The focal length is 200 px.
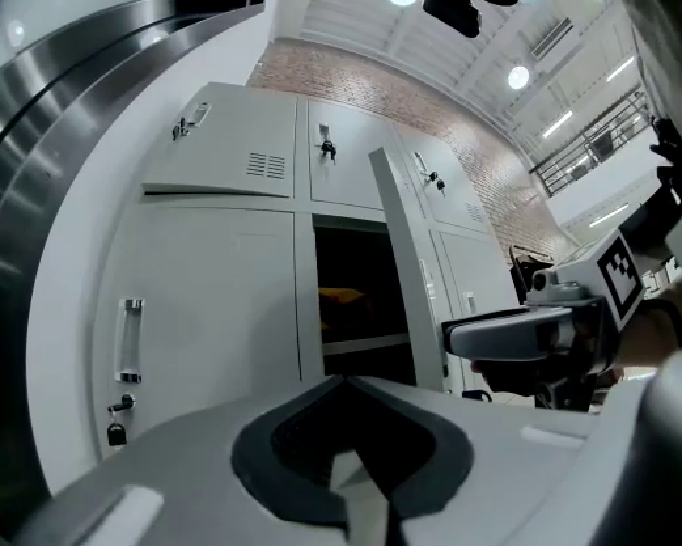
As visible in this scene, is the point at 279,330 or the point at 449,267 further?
the point at 449,267

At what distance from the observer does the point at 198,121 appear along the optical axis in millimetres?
301

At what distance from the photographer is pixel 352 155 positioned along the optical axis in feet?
1.388

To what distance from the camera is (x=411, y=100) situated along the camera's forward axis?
1.940m

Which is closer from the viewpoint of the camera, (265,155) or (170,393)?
(170,393)

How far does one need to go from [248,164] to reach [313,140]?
171mm

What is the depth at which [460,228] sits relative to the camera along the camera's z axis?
46.0 centimetres

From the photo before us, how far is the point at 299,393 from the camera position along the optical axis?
0.081 metres

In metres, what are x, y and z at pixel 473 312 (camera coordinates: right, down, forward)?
(0.278, 0.082, 0.368)

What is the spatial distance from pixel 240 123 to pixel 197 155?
0.450 feet

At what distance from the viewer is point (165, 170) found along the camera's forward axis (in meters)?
0.244

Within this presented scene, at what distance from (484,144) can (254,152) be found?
11.505ft

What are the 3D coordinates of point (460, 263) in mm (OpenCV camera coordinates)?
(269, -21, 408)

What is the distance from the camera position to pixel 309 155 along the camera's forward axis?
0.378 m

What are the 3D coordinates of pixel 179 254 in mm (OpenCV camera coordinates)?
(-224, -27, 229)

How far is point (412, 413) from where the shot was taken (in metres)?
0.062

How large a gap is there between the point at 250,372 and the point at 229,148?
0.386 meters

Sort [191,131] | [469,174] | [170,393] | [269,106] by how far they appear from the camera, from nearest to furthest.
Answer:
[170,393] → [191,131] → [269,106] → [469,174]

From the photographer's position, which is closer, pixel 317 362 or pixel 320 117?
pixel 317 362

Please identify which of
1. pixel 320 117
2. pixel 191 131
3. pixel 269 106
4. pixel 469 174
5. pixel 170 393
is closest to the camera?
pixel 170 393

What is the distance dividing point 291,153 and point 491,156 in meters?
3.223

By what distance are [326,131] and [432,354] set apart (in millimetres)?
516

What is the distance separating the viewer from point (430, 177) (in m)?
0.480
